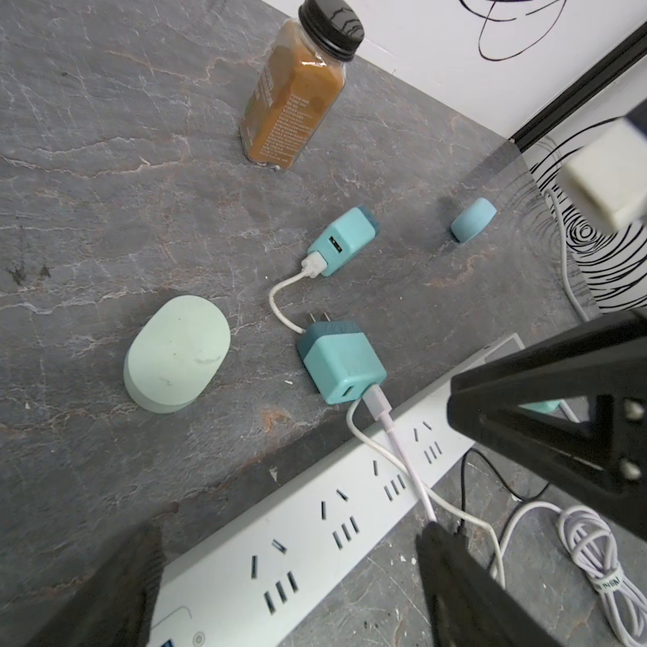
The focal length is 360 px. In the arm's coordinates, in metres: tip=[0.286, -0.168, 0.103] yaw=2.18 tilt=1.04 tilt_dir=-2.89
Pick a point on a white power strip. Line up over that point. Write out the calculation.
White power strip: pixel (256, 576)
Spot straight below the gripper: (179, 529)
Gap right in the picture ≈ 0.026 m
Gap up in the picture ≈ -0.016 m
Picture right, in the arm's axes = (cos(yaw), sin(yaw)) = (cos(2.18), sin(2.18)) = (-0.572, 0.820)
Picture up, in the arm's axes = (-sin(yaw), cos(yaw)) = (-0.820, -0.572)
Move = gap right * picture right + gap up * picture up = 0.026 * (-0.572, 0.820) + (-0.016) * (-0.820, -0.572) = (-0.002, 0.030) m
New position = tip + move = (0.286, -0.168) + (-0.002, 0.030) = (0.284, -0.138) m
Length of the move = sqrt((-0.002)^2 + 0.030^2) = 0.030 m
Lined up before moving (within 0.02 m)? 0.030 >= 0.02, so no
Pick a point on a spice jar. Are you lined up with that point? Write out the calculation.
Spice jar: pixel (317, 41)
Spot straight below the gripper: (179, 529)
Gap right in the picture ≈ 0.025 m
Gap up in the picture ≈ 0.251 m
Picture right, in the arm's axes = (cos(yaw), sin(yaw)) = (cos(2.18), sin(2.18)) = (-0.572, 0.820)
Picture up, in the arm's axes = (-sin(yaw), cos(yaw)) = (-0.820, -0.572)
Move = gap right * picture right + gap up * picture up = 0.025 * (-0.572, 0.820) + 0.251 * (-0.820, -0.572) = (-0.220, -0.123) m
New position = tip + move = (0.286, -0.168) + (-0.220, -0.123) = (0.066, -0.291) m
Length of the move = sqrt((-0.220)^2 + (-0.123)^2) = 0.252 m
Lined up (within 0.02 m)? 0.252 >= 0.02, so no
